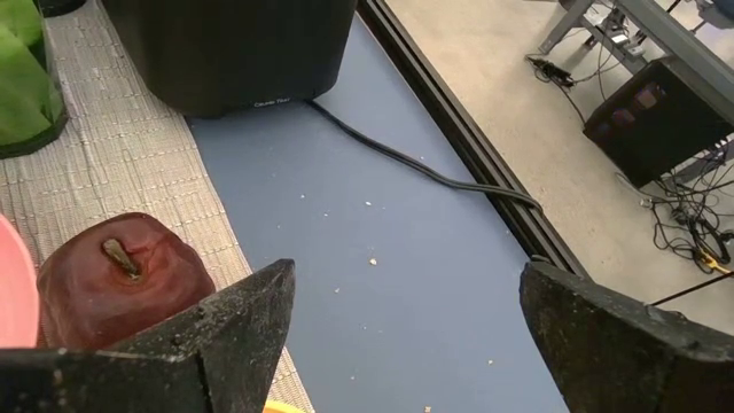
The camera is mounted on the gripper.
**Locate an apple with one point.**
(120, 279)

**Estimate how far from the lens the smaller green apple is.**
There isn't a smaller green apple in this view.

